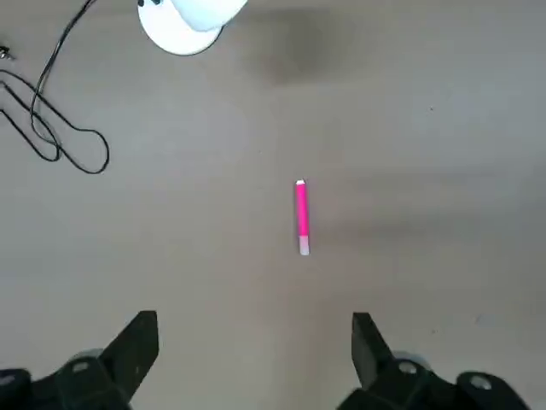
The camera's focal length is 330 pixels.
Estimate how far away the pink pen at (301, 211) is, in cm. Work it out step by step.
True size ≈ 13.3 cm
Edge pixels: (300, 180), (304, 254)
Size in the image = sqrt((304 - 300)^2 + (254 - 180)^2) = 74 px
Distance = focal length * true size / size in the image = 330 * 13.3 / 74 = 59.3 cm
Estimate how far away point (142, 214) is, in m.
0.597
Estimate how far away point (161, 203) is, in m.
0.593
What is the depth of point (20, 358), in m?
0.649
